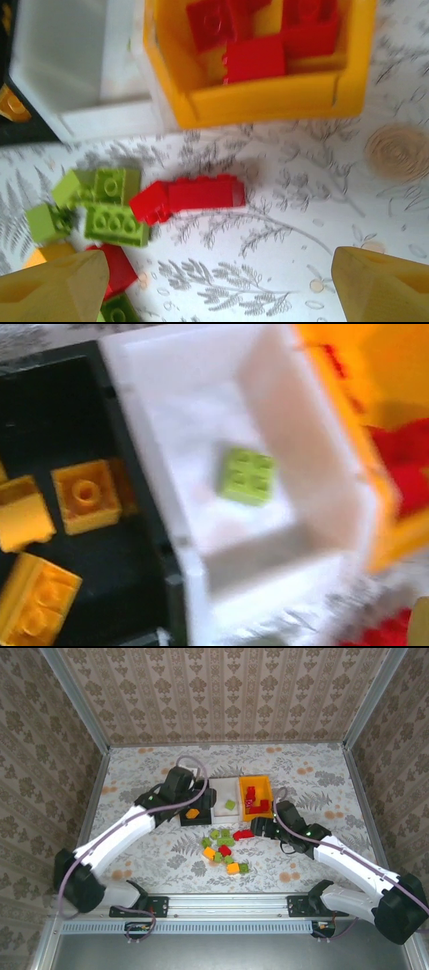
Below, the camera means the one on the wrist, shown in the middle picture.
Q: fingertips—the white bin at <185, 373> distance?
A: 23.7 centimetres
